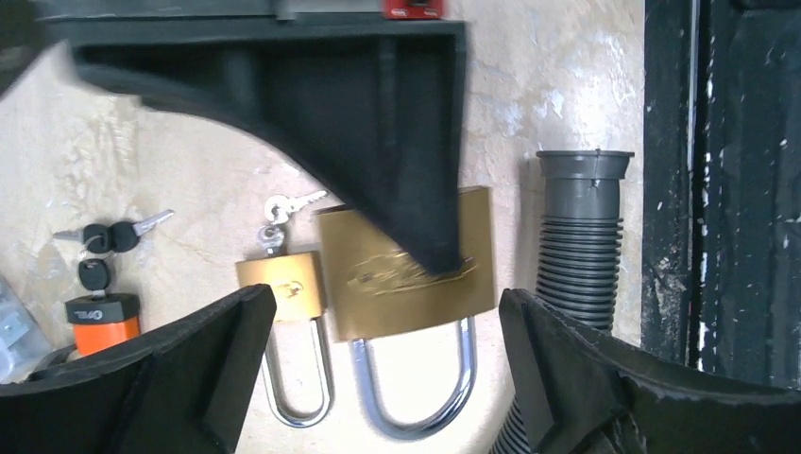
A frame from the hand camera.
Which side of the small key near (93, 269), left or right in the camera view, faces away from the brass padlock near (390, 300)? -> left
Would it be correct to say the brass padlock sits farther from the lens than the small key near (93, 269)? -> no
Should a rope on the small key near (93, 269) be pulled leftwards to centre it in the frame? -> no
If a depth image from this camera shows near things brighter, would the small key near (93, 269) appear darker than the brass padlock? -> yes
